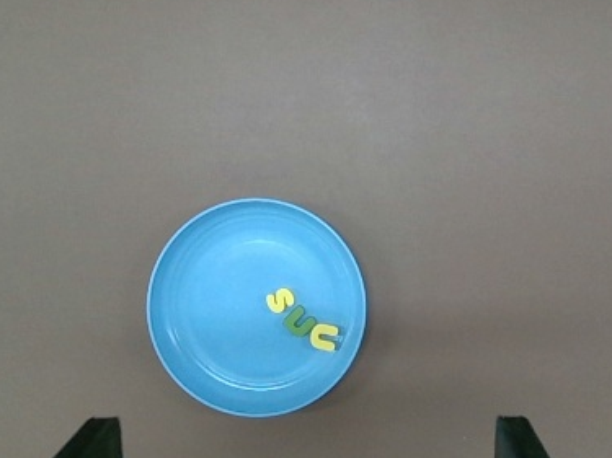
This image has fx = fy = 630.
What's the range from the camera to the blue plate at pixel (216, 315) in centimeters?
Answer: 60.0 cm
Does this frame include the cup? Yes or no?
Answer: No
